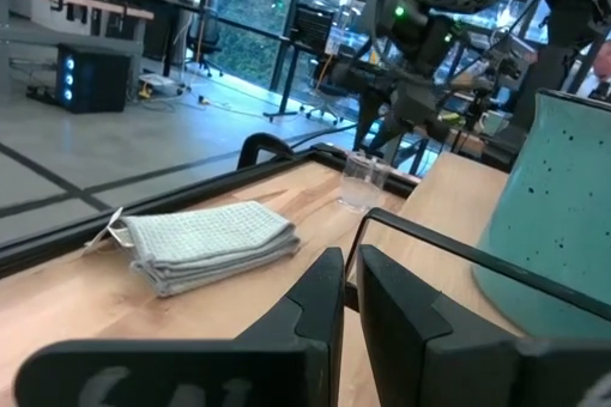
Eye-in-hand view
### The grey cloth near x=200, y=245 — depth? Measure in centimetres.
38.9

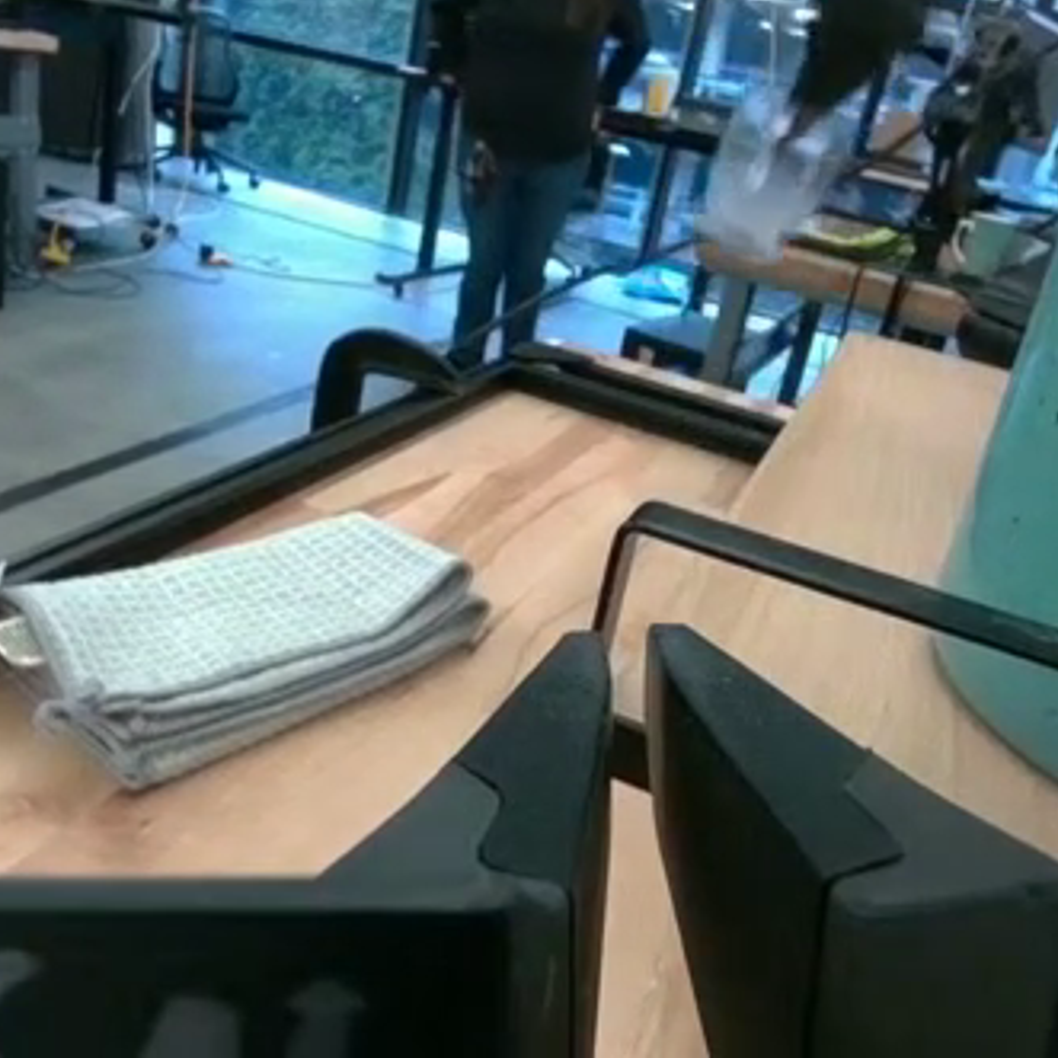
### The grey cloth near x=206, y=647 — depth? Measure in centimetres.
38.1

